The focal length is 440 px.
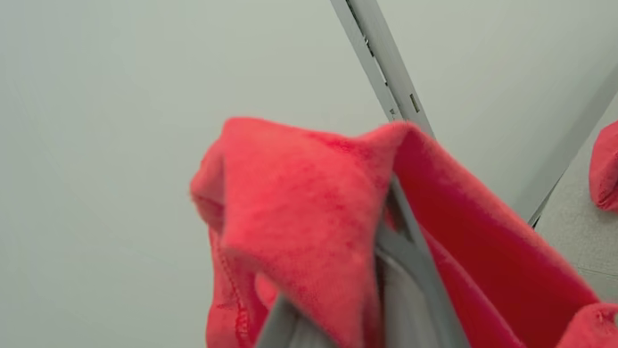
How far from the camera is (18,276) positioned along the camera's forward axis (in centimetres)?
47.4

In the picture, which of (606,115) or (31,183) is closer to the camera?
(31,183)

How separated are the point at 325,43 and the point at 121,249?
0.409m

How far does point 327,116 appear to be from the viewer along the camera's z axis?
0.681 metres

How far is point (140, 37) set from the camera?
528 millimetres

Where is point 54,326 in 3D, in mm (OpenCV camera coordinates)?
(-282, 170, 495)

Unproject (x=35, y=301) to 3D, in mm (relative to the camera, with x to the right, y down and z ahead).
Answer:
(-296, 138, 484)

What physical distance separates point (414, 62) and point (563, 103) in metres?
0.523

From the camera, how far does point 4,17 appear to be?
1.489ft

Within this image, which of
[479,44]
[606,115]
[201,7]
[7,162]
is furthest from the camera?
[479,44]

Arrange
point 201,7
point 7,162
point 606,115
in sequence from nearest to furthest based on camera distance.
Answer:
point 7,162 → point 201,7 → point 606,115

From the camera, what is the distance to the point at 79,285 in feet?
1.662

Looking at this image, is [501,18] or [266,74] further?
[501,18]

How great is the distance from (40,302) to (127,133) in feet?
0.686

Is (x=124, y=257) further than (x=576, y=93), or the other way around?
(x=576, y=93)

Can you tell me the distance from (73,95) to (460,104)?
0.653 metres

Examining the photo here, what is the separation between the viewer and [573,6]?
1027mm

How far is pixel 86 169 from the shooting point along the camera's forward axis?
504mm

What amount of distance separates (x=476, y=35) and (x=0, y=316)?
0.869 meters

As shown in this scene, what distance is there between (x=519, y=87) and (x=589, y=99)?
34.0 cm

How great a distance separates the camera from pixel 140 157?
536mm

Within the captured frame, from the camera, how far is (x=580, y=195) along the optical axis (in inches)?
21.52

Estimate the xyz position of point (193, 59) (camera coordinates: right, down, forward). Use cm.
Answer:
(-14.4, -14.5, 56.3)
